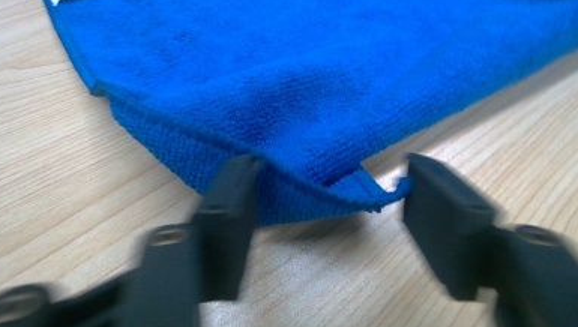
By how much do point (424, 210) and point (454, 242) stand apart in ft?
0.04

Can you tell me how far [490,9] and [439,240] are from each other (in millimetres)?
157

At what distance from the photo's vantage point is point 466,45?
15.0 cm

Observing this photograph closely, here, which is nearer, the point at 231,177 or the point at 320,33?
the point at 231,177

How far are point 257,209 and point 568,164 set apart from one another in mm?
132

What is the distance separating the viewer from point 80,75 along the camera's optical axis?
0.541ft

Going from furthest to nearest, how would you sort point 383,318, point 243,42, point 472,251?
1. point 243,42
2. point 383,318
3. point 472,251

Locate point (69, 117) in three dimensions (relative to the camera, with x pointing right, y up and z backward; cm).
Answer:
(-10.4, 2.2, -15.5)

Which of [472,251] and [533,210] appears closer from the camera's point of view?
[472,251]

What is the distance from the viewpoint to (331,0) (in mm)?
185

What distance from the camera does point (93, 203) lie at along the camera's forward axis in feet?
0.43

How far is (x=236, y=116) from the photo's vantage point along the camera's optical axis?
0.370ft

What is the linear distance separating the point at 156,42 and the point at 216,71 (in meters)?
0.04

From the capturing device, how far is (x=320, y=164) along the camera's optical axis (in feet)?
0.35

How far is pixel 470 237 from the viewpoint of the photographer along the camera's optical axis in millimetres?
67

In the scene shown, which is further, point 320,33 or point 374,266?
point 320,33

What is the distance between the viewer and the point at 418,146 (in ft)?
0.43

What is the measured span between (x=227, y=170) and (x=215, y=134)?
16 millimetres

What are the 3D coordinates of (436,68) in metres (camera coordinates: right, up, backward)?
(0.064, 0.042, -0.140)

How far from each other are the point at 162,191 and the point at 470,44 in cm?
15.3

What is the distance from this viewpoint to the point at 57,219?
13.0cm

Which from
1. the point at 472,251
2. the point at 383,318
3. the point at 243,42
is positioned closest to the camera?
the point at 472,251

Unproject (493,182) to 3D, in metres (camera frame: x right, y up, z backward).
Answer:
(0.083, -0.008, -0.131)
